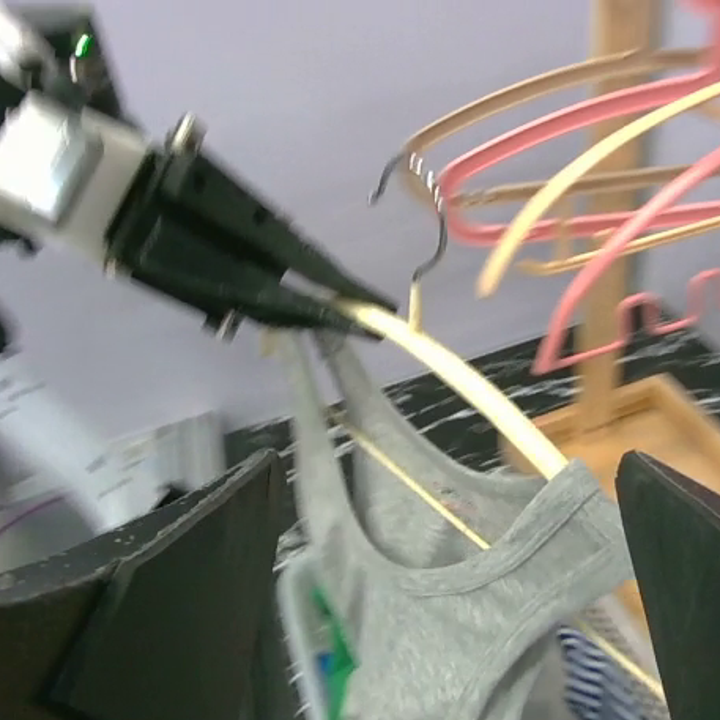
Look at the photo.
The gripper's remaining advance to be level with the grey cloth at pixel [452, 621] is 3.3 centimeters.
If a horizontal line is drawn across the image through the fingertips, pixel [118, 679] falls below it.
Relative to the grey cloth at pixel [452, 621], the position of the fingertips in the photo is higher.
